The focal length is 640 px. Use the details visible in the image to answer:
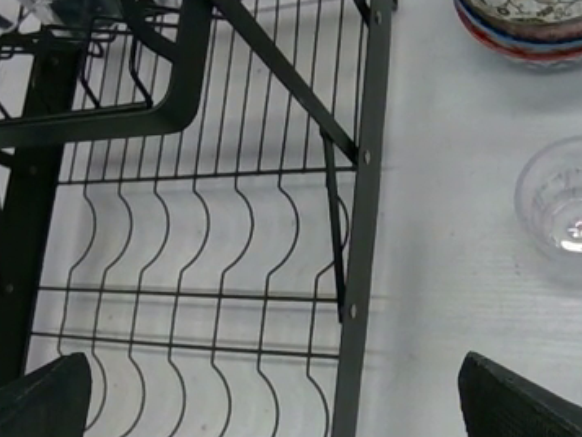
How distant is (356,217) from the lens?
1.249 ft

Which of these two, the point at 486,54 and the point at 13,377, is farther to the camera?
the point at 13,377

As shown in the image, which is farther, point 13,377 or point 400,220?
point 13,377

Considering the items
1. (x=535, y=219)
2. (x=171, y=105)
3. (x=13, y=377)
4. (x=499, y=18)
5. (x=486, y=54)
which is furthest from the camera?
(x=13, y=377)

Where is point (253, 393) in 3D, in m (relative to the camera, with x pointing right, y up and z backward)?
(-0.026, -0.119, -0.429)

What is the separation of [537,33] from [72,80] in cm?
36.0

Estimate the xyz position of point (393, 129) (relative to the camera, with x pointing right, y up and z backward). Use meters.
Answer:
(0.070, 0.061, -0.449)

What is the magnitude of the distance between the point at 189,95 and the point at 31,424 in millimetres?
141

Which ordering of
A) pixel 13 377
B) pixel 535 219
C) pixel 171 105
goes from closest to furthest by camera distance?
1. pixel 171 105
2. pixel 535 219
3. pixel 13 377

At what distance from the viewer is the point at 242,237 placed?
464mm

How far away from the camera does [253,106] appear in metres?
0.494

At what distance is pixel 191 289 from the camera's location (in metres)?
0.469

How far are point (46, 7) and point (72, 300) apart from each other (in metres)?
0.283

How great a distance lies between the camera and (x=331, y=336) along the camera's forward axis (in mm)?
417

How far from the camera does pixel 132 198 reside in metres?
0.513

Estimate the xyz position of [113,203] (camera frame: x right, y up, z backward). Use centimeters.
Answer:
(-14.5, 1.2, -52.0)

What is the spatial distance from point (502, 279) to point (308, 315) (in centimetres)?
12.5

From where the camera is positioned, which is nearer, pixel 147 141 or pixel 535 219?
pixel 535 219

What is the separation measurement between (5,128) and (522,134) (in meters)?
0.307

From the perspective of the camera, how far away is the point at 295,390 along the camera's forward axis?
418 millimetres

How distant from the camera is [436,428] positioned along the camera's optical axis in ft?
1.268

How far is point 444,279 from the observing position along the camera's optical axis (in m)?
0.409

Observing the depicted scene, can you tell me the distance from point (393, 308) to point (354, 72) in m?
0.173
